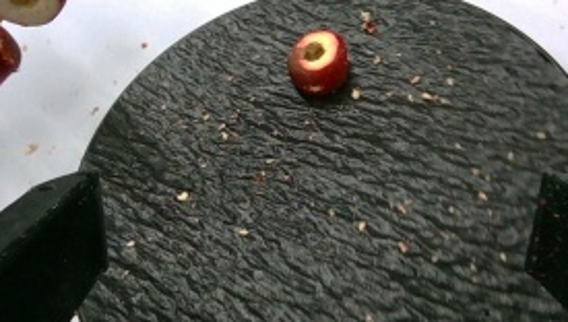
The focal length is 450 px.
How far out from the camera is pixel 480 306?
0.14 meters

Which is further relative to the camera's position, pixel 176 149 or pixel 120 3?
pixel 120 3

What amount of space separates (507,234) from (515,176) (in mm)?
23

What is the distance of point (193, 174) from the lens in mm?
203

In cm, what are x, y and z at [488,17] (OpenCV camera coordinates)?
(9.0, -6.3, 19.7)

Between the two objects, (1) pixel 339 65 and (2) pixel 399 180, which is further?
(1) pixel 339 65

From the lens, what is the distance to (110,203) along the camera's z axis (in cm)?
19.6

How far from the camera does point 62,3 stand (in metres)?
0.17

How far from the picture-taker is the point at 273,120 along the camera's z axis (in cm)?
21.0

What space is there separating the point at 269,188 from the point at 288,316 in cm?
5.5

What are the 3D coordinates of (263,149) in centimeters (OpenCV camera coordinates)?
(-0.9, -0.5, 20.3)

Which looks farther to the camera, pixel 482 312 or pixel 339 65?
pixel 339 65

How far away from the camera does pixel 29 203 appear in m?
0.08

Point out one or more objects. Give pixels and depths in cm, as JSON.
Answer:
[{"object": "plate", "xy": [455, 137], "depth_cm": 18.0}]

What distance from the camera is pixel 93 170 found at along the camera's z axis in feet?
0.67

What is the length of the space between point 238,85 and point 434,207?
111 millimetres

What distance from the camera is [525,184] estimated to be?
6.30 inches
